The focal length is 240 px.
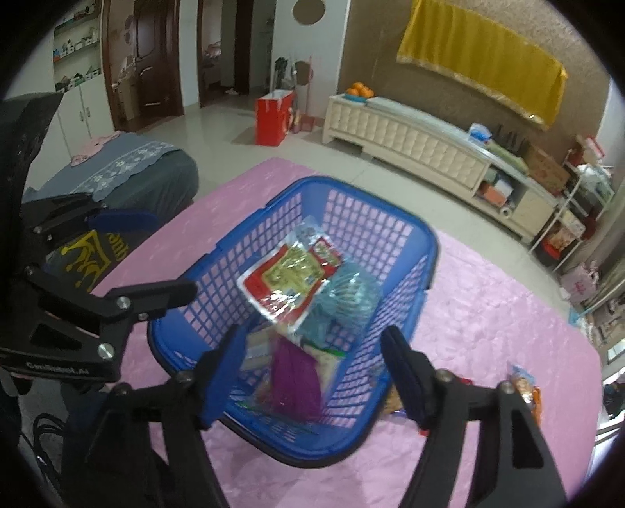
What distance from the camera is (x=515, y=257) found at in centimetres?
109.9

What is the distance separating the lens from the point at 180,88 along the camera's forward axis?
1776 millimetres

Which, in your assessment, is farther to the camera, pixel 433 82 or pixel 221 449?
pixel 433 82

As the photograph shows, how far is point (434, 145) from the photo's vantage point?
120.1 centimetres

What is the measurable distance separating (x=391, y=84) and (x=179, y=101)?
2198mm

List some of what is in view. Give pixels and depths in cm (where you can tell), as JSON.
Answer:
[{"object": "purple packet", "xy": [293, 374]}, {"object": "orange snack packet", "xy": [523, 387]}, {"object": "basket", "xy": [375, 219], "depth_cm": 27.8}]

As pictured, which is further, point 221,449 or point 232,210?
point 232,210

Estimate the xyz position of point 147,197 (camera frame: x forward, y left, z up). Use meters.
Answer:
(0.508, 0.442, 0.181)

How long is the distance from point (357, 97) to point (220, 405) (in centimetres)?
169.9

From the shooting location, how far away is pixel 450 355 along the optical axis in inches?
11.13

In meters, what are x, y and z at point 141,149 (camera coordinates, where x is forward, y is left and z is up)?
(0.583, 0.585, 0.393)

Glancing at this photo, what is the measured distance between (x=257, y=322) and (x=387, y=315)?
15.5 centimetres

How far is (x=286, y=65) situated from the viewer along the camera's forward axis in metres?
1.43

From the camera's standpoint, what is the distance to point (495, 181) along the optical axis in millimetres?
1129

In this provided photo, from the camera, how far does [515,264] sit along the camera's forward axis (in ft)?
3.48

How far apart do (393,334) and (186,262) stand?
328mm

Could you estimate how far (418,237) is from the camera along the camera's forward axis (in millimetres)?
255

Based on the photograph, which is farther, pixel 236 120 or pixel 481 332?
pixel 236 120
